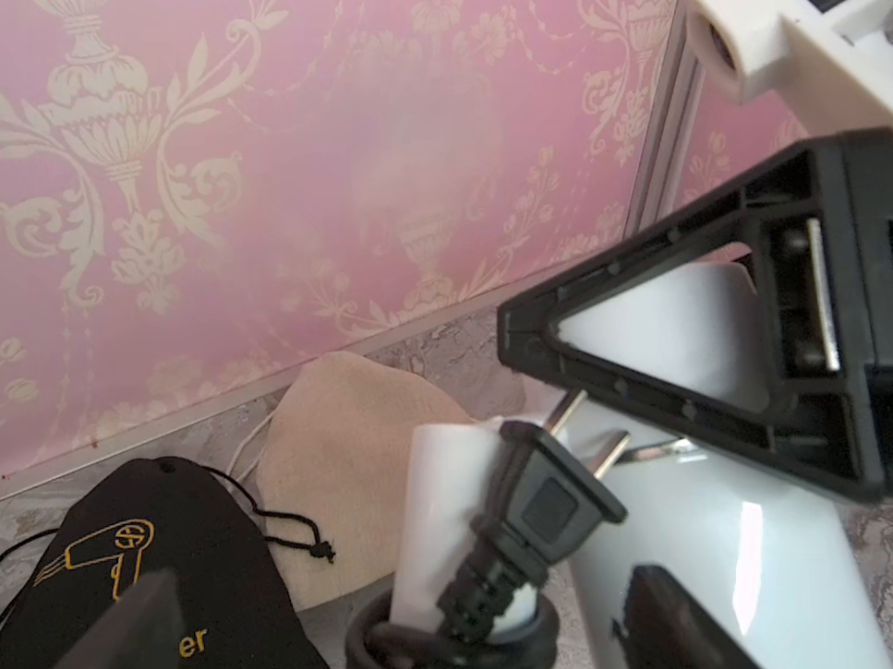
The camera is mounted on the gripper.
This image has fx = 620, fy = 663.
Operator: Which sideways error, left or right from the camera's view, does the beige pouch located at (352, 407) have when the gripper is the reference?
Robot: left
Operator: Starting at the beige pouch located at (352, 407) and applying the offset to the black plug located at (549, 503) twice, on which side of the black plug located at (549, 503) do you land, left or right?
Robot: right
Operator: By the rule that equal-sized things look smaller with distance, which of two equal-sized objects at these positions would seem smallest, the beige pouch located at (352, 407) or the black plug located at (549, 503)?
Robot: the beige pouch
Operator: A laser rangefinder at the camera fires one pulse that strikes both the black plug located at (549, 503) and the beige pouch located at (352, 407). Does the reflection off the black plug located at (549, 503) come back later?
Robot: no
